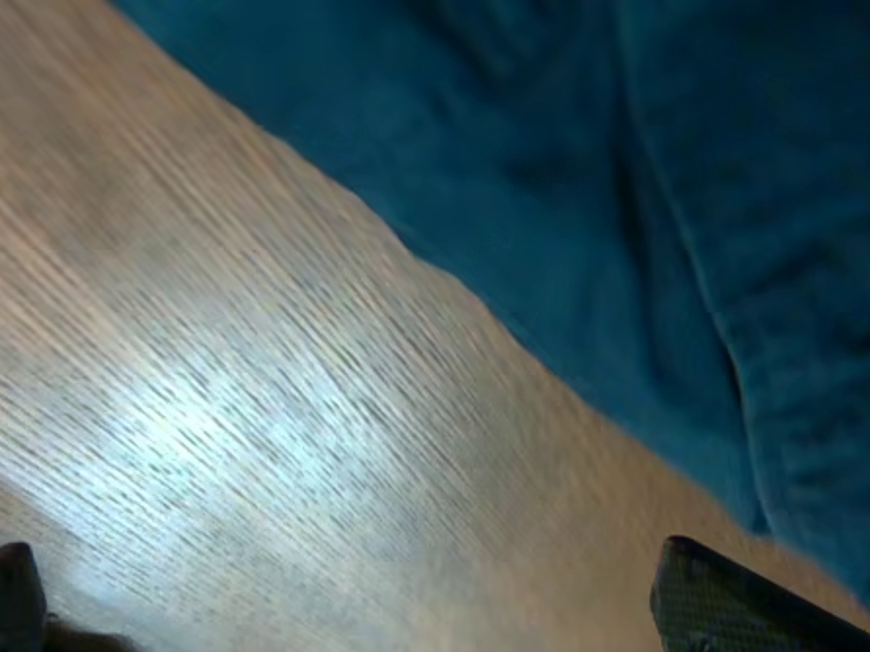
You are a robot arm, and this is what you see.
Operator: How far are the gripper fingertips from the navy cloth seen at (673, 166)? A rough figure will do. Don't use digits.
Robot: Nine centimetres.
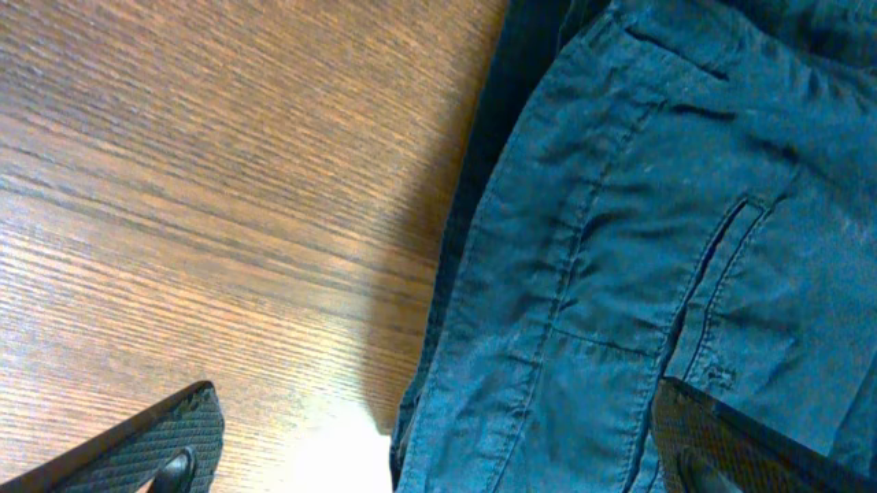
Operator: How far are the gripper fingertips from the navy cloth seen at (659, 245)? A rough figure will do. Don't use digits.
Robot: Fifteen centimetres.
